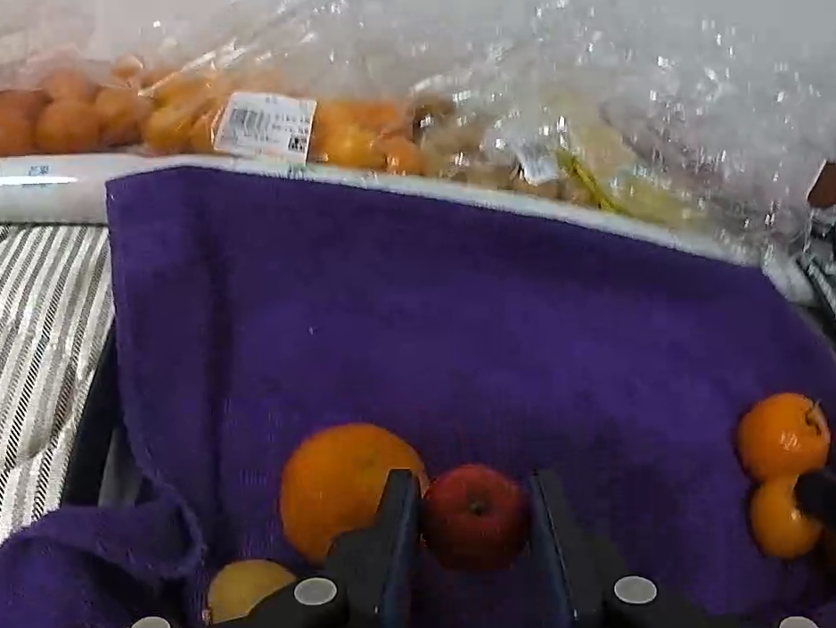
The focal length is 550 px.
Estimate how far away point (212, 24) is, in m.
0.254
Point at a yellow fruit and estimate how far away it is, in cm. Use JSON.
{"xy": [244, 590], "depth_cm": 10.9}
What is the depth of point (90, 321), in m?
0.174
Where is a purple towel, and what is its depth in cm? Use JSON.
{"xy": [481, 317], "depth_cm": 23.6}
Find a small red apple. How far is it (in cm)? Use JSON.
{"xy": [476, 521], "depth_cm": 11.0}
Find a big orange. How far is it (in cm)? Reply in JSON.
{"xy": [339, 486], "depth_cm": 12.7}
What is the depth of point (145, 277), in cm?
15.0
